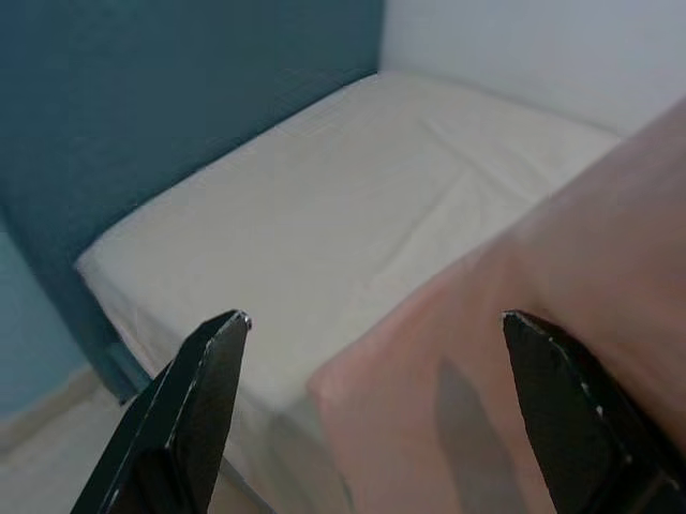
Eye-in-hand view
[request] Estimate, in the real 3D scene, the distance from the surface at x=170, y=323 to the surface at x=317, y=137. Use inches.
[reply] approximately 18.3 inches
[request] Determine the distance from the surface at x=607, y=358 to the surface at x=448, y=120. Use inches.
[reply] approximately 33.6 inches
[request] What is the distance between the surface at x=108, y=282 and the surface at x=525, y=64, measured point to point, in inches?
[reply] approximately 33.9 inches
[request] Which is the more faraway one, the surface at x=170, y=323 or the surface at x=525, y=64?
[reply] the surface at x=525, y=64
